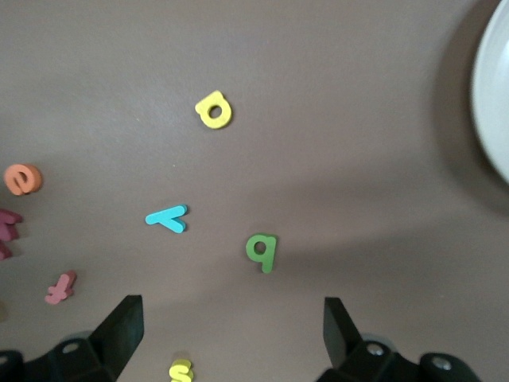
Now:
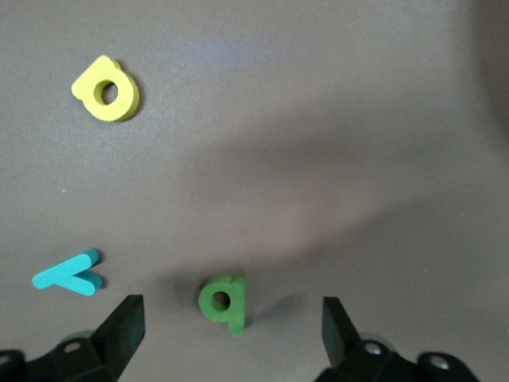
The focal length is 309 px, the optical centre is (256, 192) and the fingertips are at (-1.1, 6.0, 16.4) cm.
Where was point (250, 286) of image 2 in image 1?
[279, 242]
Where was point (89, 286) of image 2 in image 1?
[179, 227]
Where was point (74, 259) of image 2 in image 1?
[173, 209]
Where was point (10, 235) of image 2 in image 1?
[136, 188]
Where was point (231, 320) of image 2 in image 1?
[264, 261]
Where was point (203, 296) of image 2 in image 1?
[249, 243]
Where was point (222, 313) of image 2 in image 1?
[259, 255]
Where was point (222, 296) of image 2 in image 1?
[261, 244]
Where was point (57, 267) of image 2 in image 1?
[162, 212]
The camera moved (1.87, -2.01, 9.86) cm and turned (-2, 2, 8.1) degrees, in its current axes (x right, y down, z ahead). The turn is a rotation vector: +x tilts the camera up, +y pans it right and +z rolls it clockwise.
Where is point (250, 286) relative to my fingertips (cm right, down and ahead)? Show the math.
Match in image 1: (279, 242)
Lens distortion: small
With the camera's turn undone = (279, 242) rotated by (2, -2, -8.1) degrees = (274, 228)
Parallax in y = 228 - 286 = -58 px
Pixels from centre = 228 - 192 = 36 px
Depth = (focal length × move down - pixels from centre × move ahead) / parallax = (309 × (-2.01) - 36 × 9.86) / (-58) = (-621.09 - 354.96) / (-58) = -976.05 / (-58) = 16.8 cm
Right of the camera = (x - centre x) × depth / focal length = (250 - 256) × 16.8 / 309 = -0.3 cm
Down from the camera = (y - centre y) × depth / focal length = (286 - 192) × 16.8 / 309 = 5.1 cm
Offset = (right, down, depth) - fingertips = (-0.3, 5.1, 16.8) - (-1.1, 6.0, 16.4) = (0.8, -0.9, 0.4) cm
Between the fingers? maybe
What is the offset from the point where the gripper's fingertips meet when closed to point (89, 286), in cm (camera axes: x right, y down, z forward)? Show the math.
Match in image 1: (179, 227)
Lens distortion: small
With the camera's turn undone = (179, 227) rotated by (2, -2, -8.1) degrees = (173, 228)
Parallax in x = 173 - 89 = 84 px
Pixels from centre = 173 - 256 = -83 px
Depth = (focal length × move right - pixels from centre × move ahead) / parallax = (309 × 1.87 - (-83) × 9.86) / 84 = (577.83 - (-818.38)) / 84 = 1396.21 / 84 = 16.6 cm
Right of the camera = (x - centre x) × depth / focal length = (89 - 256) × 16.6 / 309 = -9.0 cm
Down from the camera = (y - centre y) × depth / focal length = (286 - 192) × 16.6 / 309 = 5.0 cm
Offset = (right, down, depth) - fingertips = (-9.0, 5.0, 16.6) - (-1.1, 6.0, 16.4) = (-7.9, -1.0, 0.2) cm
Between the fingers? no
